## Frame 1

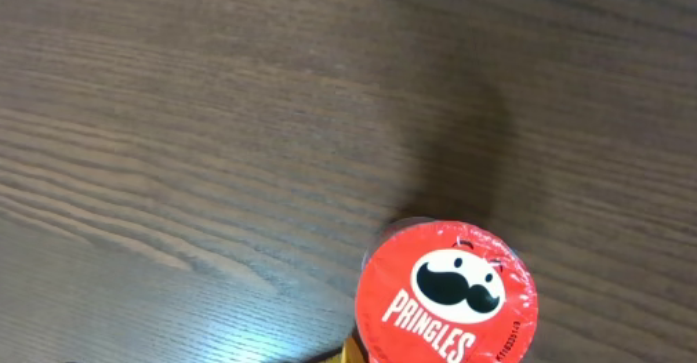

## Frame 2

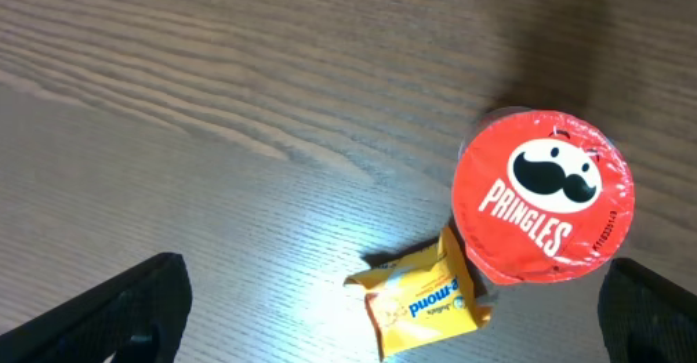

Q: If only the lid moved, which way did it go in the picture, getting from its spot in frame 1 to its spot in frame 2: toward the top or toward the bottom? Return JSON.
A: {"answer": "toward the top"}
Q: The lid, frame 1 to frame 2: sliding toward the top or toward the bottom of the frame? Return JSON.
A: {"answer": "toward the top"}
